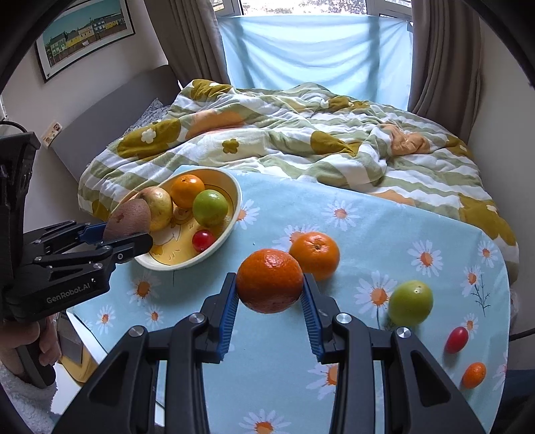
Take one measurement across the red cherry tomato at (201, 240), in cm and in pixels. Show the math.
True size ≈ 3.1 cm
Opposite edges: (193, 247), (211, 232)
Size in pixels = √((211 − 193)² + (247 − 232)²) = 23 px
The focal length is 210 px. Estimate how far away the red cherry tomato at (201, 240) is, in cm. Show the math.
Distance = focal length × true size ÷ size in pixels = 210 × 3.1 ÷ 23 = 28.3 cm
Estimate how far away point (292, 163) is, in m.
0.652
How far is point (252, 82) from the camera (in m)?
1.290
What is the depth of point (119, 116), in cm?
90.8
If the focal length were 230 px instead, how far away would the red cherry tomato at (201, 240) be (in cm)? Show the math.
Distance = focal length × true size ÷ size in pixels = 230 × 3.1 ÷ 23 = 31.0 cm
